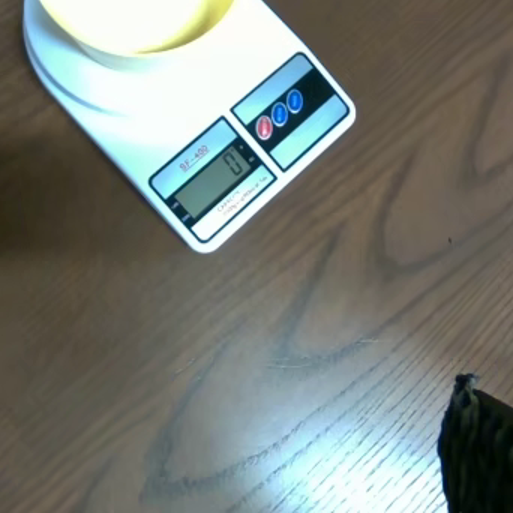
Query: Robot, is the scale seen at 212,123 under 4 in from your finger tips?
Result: no
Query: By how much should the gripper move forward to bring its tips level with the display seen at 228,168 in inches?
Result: 9.4 in
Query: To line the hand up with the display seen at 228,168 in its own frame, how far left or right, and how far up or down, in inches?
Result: right 0.4 in / down 1.0 in
